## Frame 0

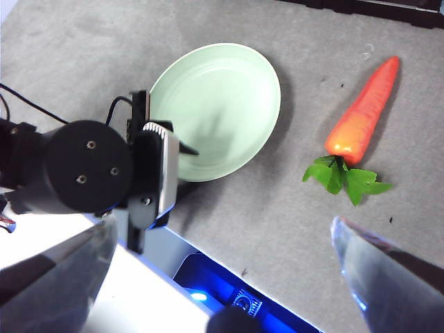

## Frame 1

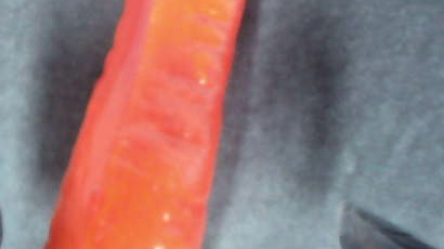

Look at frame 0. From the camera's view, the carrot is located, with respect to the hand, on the right.
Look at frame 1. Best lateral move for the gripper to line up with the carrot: left.
